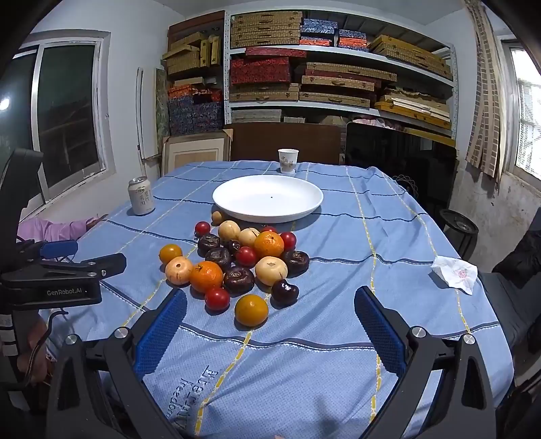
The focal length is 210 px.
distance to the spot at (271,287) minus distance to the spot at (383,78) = -828 millimeters
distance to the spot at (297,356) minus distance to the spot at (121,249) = -157 millimeters
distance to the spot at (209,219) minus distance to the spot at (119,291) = 196 millimeters
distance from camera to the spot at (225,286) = 264 millimeters
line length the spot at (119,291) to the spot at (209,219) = 248 millimeters
